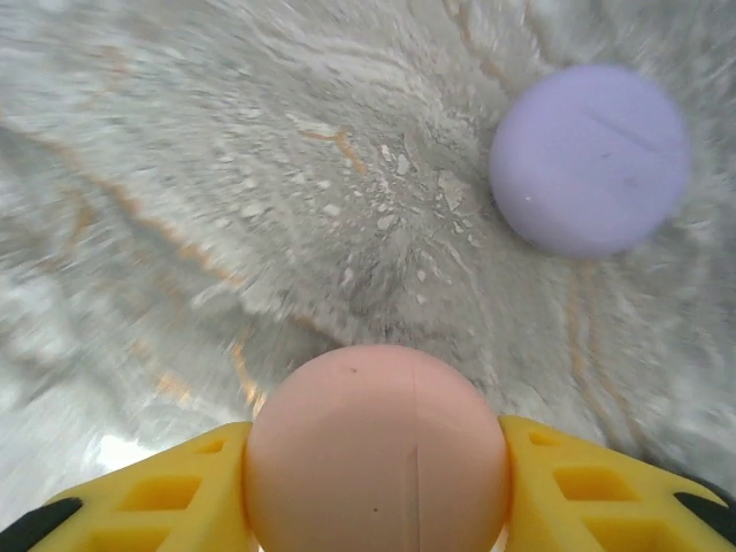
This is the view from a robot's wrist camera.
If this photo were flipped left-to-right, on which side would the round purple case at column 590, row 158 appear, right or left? left
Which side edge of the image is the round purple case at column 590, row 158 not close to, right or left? left
